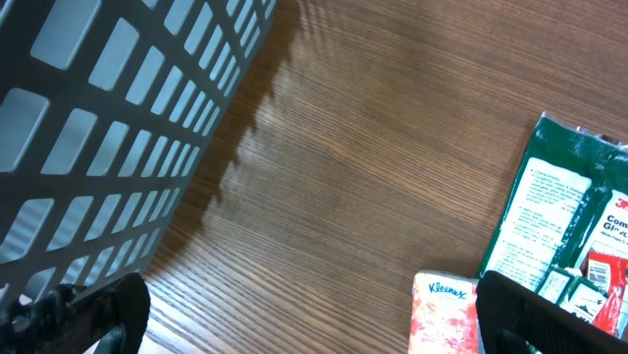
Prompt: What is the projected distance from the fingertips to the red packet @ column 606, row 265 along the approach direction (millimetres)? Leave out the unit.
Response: 137

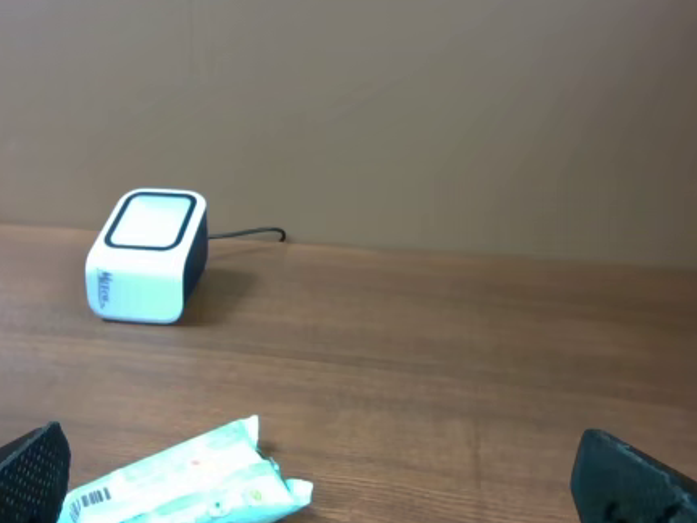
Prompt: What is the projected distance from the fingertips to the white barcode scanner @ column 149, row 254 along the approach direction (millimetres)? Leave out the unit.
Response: 342

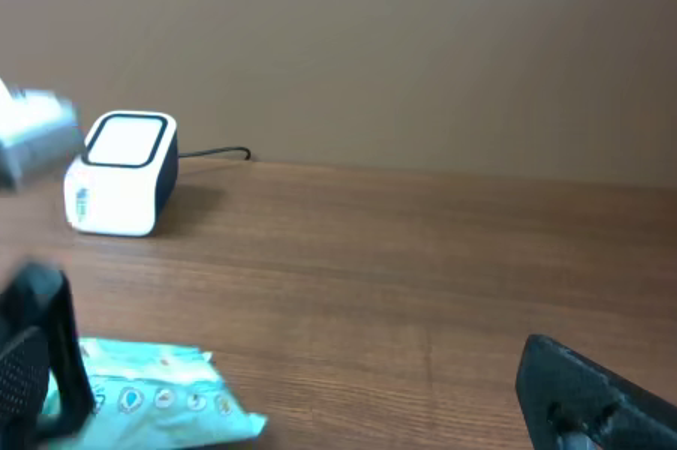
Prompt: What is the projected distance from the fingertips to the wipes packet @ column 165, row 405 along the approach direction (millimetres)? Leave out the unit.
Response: 109

